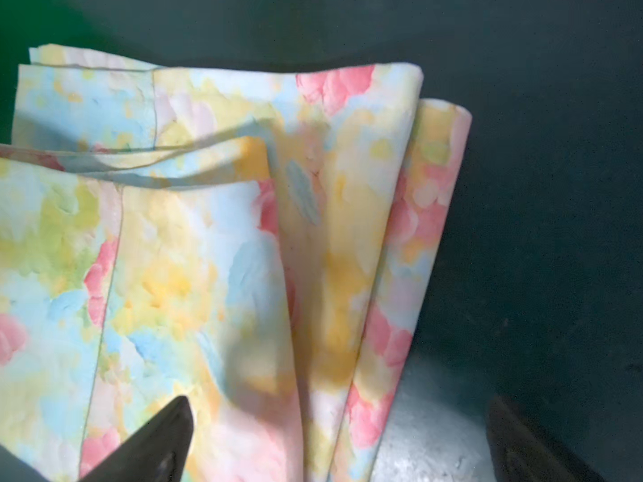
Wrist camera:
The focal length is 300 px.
Prompt: Work out how far the surface at 450,285 is from the surface at 224,111.
Response: ~11.7 centimetres.

Prompt: What's the depth to the surface at 543,324?
Response: ~10.1 centimetres.

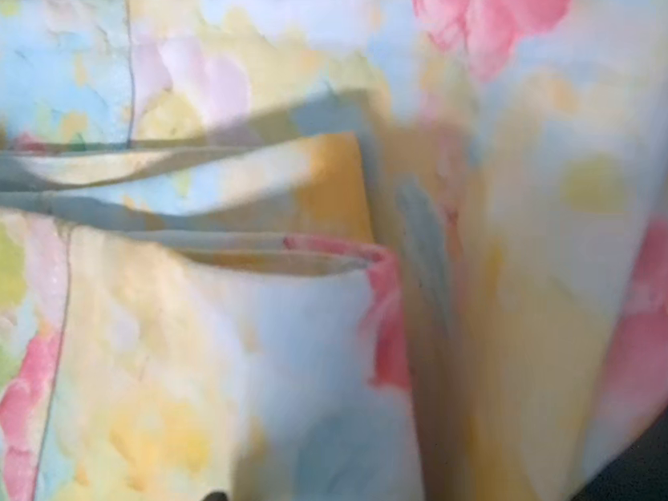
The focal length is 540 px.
Prompt: Work out how far the surface at 552,265 is from the surface at 474,418.
Response: ~2.7 centimetres.

Prompt: What's the depth to the surface at 618,402?
Response: ~8.5 centimetres.

